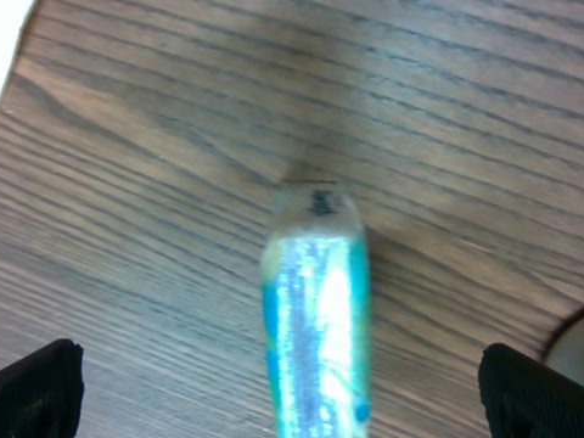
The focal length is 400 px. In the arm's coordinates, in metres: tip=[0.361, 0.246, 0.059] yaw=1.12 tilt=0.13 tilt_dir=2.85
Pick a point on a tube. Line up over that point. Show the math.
Tube: pixel (316, 280)
Where the gripper would land: (291, 334)
Error right in the picture ≈ 0.006 m
Error up in the picture ≈ 0.015 m
Picture right, in the arm's axes = (cos(yaw), sin(yaw)) = (cos(1.12), sin(1.12)) = (0.436, 0.900)
Picture up, in the arm's axes = (-sin(yaw), cos(yaw)) = (-0.900, 0.436)
Move = error right × picture right + error up × picture up = 0.006 × (0.436, 0.900) + 0.015 × (-0.900, 0.436) = (-0.011, 0.012) m
Goal = tip + move = (0.361, 0.246) + (-0.011, 0.012) = (0.350, 0.258) m
Length of the move = √((-0.011)² + 0.012²) = 0.016 m
Lined up before the move (within 0.02 m)? 0.016 < 0.02, so yes
